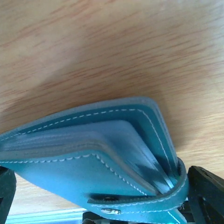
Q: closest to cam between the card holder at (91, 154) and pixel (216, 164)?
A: the card holder at (91, 154)
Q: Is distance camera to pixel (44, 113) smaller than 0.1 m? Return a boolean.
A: true
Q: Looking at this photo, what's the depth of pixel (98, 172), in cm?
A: approx. 6.9 cm
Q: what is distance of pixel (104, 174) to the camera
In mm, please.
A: approx. 69 mm
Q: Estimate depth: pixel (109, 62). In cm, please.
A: approx. 5.4 cm
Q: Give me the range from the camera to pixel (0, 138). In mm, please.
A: approx. 77 mm
